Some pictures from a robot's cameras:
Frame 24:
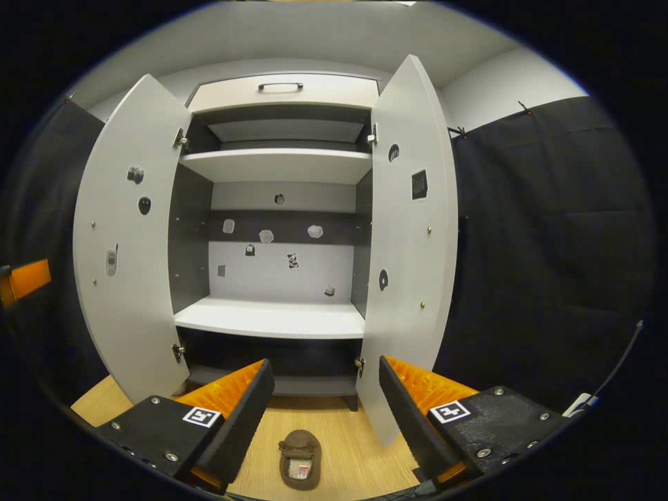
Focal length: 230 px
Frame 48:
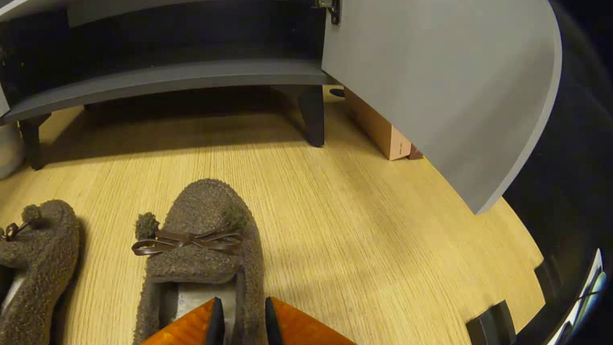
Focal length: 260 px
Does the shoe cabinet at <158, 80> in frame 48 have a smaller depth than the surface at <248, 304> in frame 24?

yep

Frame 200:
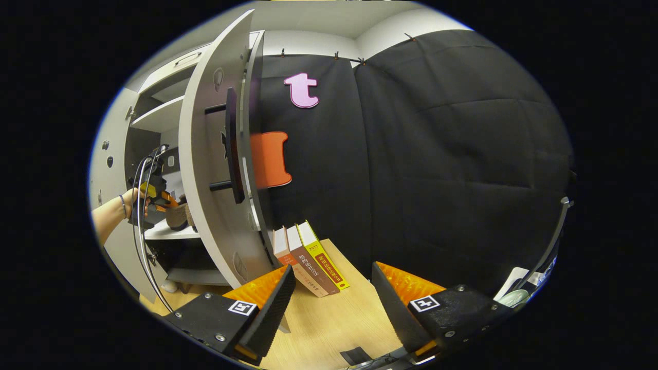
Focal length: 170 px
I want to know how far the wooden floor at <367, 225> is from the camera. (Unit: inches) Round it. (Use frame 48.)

12 inches

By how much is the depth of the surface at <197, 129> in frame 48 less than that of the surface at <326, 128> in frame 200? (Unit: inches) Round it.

19 inches

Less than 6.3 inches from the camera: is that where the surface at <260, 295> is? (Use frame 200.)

yep

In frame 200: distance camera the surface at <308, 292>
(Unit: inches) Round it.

19 inches

